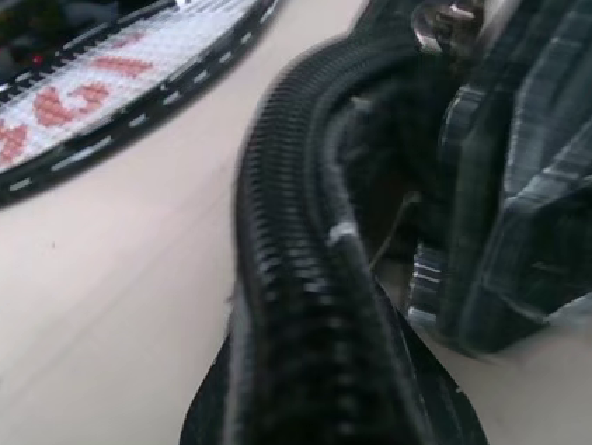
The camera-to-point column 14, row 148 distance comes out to 15.2 inches.
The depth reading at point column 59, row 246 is 11.1 inches.
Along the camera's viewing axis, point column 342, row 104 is 2.7 inches out.
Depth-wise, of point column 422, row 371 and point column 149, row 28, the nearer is point column 422, row 371.
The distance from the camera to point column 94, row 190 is 12.6 inches.
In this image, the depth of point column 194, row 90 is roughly 14.4 inches.
